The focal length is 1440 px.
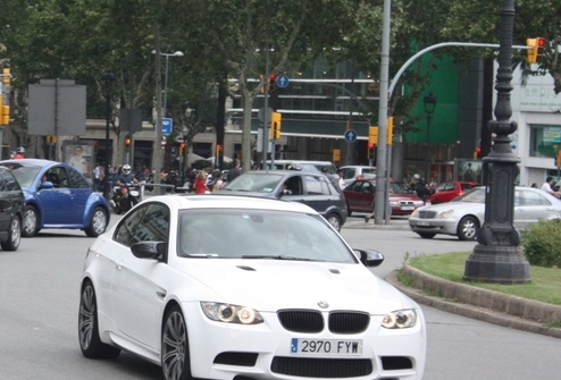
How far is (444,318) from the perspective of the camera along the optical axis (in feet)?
55.6

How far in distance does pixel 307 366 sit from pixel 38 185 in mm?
21794

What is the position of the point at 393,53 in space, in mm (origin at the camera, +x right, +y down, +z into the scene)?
(5700, -6876, 73078)

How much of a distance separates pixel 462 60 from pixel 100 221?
41551mm

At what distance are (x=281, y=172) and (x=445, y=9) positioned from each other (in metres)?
36.6

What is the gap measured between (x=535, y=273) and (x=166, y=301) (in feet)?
39.2

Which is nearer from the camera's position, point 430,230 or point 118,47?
point 430,230

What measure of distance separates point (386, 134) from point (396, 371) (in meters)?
35.8

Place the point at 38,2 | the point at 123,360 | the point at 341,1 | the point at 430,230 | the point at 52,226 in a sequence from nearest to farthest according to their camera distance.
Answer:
the point at 123,360, the point at 52,226, the point at 430,230, the point at 341,1, the point at 38,2

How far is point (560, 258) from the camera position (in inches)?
902

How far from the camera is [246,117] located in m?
58.4

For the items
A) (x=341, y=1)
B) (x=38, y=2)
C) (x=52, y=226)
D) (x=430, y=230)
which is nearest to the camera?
(x=52, y=226)

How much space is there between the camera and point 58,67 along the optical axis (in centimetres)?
7965

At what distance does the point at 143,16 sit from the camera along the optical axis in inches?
2300

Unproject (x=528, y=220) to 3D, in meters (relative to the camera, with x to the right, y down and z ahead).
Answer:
(6.46, 0.80, 37.73)

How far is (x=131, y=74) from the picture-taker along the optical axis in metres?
79.0

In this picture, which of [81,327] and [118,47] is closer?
[81,327]

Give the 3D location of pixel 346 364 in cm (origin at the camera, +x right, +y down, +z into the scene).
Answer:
(43, 114, 939)

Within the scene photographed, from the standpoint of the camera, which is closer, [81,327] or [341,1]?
[81,327]

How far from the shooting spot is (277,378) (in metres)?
9.26

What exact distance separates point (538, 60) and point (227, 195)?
40.2 metres

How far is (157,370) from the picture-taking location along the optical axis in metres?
11.0

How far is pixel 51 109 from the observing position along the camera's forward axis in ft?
142
